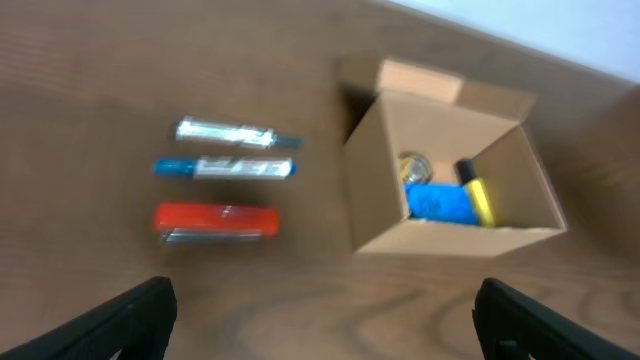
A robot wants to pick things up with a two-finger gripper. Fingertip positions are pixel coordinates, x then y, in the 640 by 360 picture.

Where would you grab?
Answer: [[228, 156], [229, 186]]

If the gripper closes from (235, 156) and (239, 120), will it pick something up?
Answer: Yes

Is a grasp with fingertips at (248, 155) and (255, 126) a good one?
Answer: Yes

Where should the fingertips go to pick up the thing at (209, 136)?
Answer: [[241, 124], [241, 152]]

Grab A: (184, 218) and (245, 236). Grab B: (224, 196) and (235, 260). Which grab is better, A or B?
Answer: B

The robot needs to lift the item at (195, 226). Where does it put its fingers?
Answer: [[210, 257], [220, 199]]

